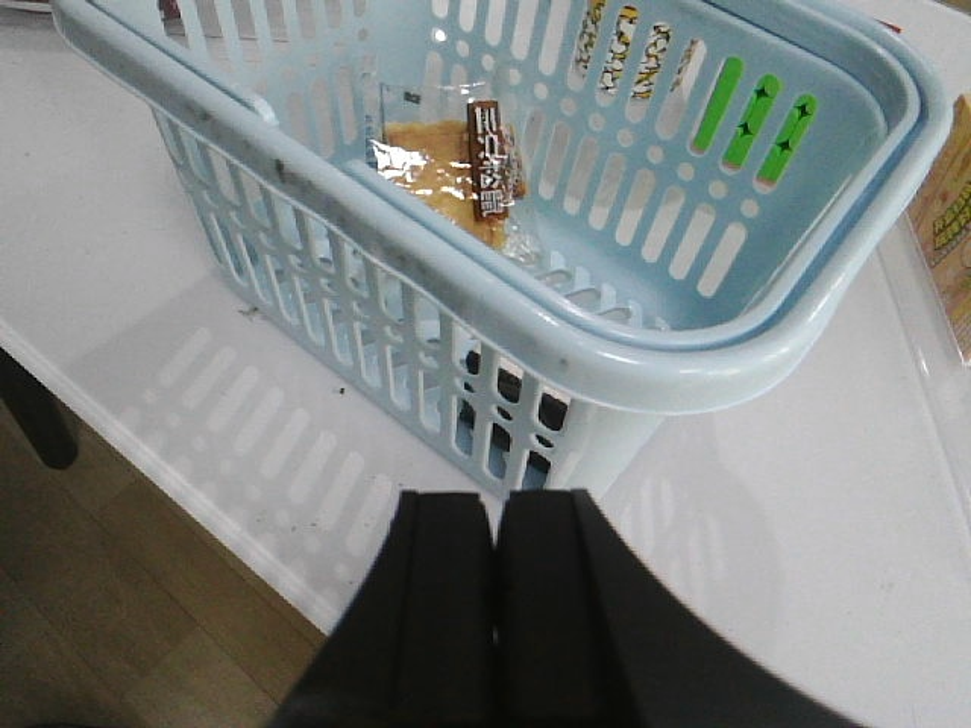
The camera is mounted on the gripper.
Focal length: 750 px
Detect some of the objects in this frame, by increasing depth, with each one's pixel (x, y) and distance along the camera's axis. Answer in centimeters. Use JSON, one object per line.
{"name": "light blue plastic basket", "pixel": [710, 179], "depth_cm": 38.4}
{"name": "packaged snack", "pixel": [452, 149], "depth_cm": 40.9}
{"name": "packaged snack", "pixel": [939, 214], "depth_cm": 48.0}

